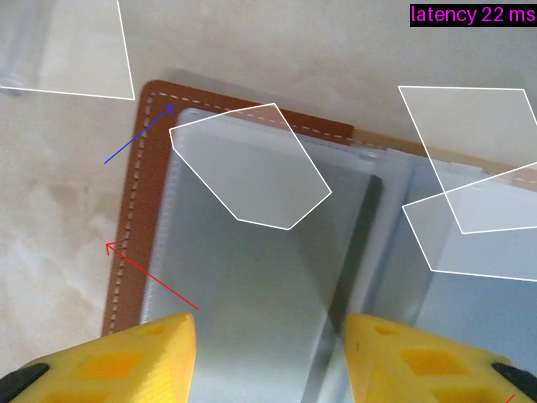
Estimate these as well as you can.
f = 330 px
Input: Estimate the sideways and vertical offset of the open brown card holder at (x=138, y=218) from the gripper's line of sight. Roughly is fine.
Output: 4 cm left, 3 cm up
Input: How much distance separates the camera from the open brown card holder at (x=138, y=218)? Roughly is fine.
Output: ~10 cm
